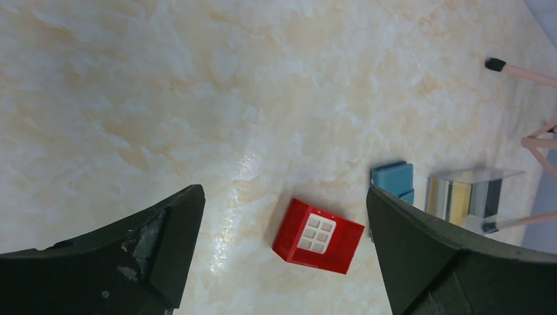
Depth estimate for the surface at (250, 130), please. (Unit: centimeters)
Approximately 29.1 cm
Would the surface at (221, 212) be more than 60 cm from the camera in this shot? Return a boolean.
False
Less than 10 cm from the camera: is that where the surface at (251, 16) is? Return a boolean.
False
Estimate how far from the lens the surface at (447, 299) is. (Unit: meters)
Approximately 0.075 m
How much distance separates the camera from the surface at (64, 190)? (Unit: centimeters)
Approximately 21.8 cm
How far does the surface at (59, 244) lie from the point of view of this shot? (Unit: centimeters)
Approximately 7.6 cm
